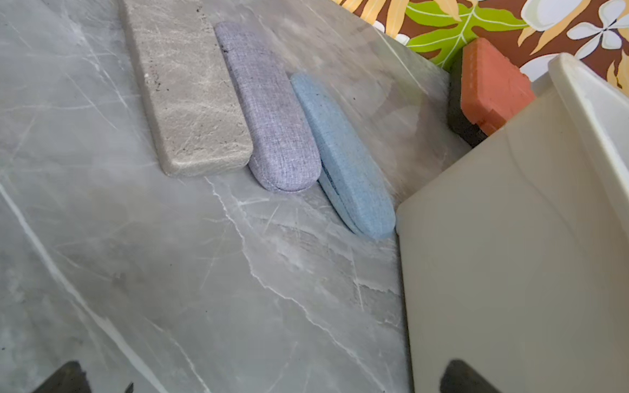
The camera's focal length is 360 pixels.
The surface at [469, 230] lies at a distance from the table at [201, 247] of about 196 mm.
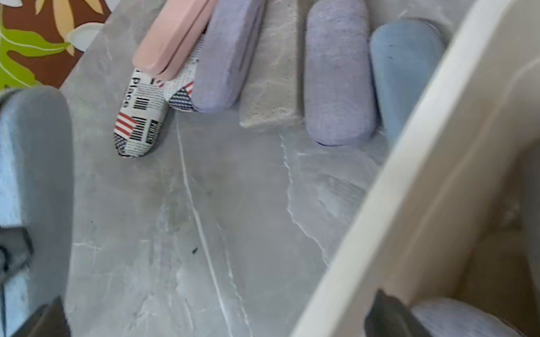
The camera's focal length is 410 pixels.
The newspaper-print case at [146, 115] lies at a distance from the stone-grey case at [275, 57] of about 168 mm.
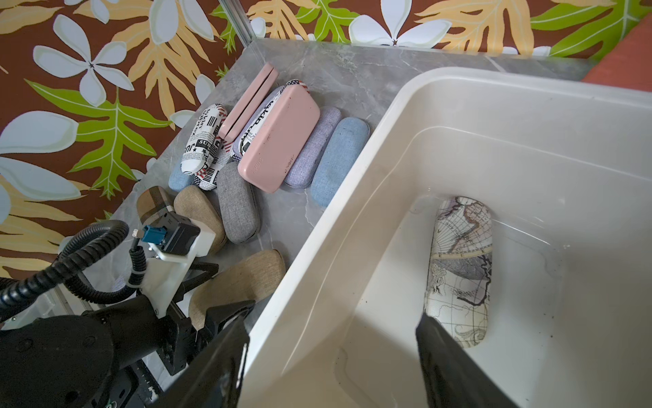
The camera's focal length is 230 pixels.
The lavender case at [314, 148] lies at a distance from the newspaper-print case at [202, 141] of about 220 mm.
